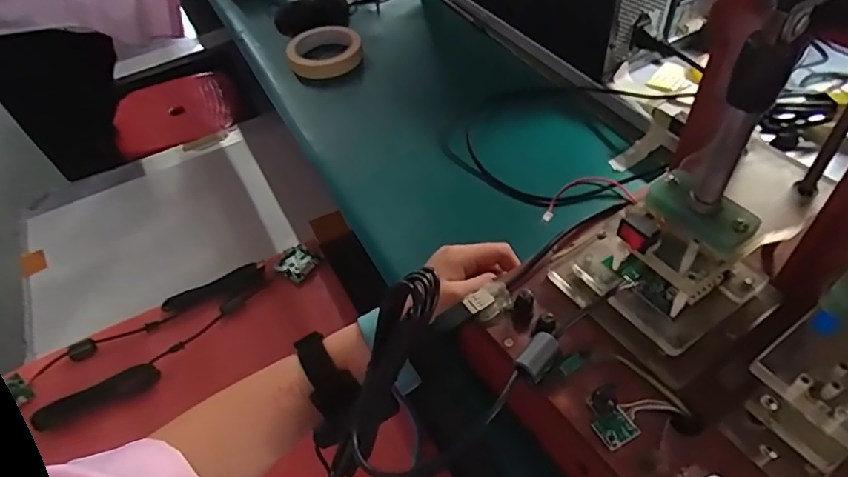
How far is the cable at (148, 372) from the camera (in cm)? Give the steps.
Opposite edges: (58, 426), (251, 263)
Actual span ≈ 34.5 cm
Apparent span = √((251 - 58)² + (426 - 263)²) = 253 px
Focal length ≈ 550 px
Distance = focal length · actual span / apparent span = 550 · 34.5 / 253 = 75.0 cm
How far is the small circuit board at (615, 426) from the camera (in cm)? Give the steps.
Opposite edges: (597, 415), (622, 447)
Actual span ≈ 2.3 cm
Apparent span = √((622 - 597)² + (447 - 415)²) = 41 px
Distance = focal length · actual span / apparent span = 550 · 2.3 / 41 = 30.9 cm
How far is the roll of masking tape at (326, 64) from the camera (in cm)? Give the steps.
Opposite edges: (285, 53), (362, 53)
Actual span ≈ 10.7 cm
Apparent span = 362 - 285 = 77 px
Distance = focal length · actual span / apparent span = 550 · 10.7 / 77 = 76.4 cm
